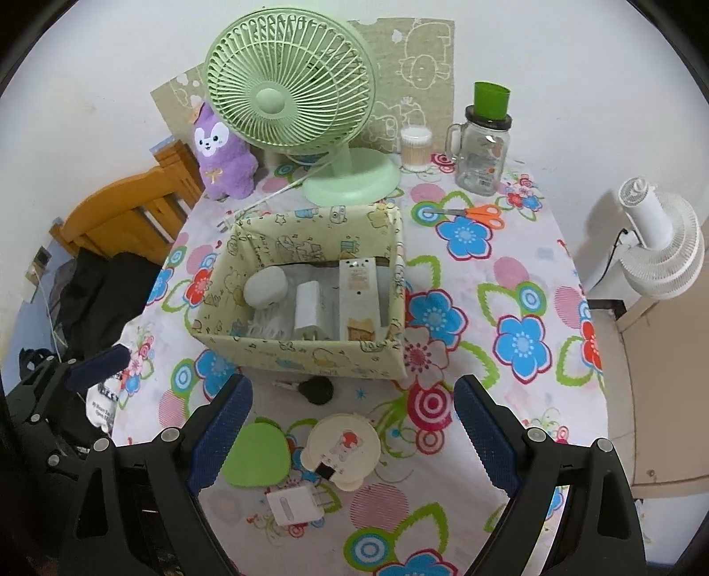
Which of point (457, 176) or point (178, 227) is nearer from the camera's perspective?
point (457, 176)

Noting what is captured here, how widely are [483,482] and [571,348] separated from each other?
18.9 centimetres

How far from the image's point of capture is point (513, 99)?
12.99 inches

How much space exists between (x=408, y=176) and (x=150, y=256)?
0.901 meters

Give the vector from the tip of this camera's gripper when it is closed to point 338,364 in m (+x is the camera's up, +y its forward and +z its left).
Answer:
(-0.015, 0.097, 0.013)

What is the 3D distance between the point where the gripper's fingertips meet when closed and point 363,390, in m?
0.156

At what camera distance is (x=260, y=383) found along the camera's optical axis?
0.969ft

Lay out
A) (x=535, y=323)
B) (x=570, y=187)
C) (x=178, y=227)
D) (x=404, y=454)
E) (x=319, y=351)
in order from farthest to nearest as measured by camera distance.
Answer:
1. (x=178, y=227)
2. (x=570, y=187)
3. (x=535, y=323)
4. (x=404, y=454)
5. (x=319, y=351)

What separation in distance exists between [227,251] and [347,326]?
157 millimetres

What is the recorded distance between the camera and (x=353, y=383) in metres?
0.280

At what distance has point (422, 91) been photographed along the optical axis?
0.360m

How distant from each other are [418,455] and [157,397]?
13.80 inches

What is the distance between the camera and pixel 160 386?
31.0cm

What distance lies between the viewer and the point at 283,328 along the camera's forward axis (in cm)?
30.1

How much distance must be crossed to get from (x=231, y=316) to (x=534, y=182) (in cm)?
54.9

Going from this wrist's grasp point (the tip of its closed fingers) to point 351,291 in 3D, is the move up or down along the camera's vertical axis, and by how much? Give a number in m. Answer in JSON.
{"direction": "up", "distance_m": 0.049}

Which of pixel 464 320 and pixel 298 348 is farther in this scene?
pixel 464 320

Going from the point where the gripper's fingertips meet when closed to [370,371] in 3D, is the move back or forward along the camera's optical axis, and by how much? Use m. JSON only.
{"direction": "forward", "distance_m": 0.110}

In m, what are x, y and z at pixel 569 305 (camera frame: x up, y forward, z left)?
(-0.003, 0.276, -0.287)

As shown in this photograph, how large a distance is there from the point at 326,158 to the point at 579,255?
810 mm

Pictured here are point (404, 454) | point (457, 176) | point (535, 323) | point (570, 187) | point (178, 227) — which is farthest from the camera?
point (178, 227)

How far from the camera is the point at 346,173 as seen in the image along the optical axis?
0.421 m

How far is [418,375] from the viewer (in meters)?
0.274

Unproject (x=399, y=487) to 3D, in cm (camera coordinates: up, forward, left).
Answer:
(-18.0, 22.0, -4.6)

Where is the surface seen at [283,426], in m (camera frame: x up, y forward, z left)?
(-0.133, 0.268, 0.075)

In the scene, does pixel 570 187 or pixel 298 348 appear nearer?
pixel 298 348

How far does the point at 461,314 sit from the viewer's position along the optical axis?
0.298 metres
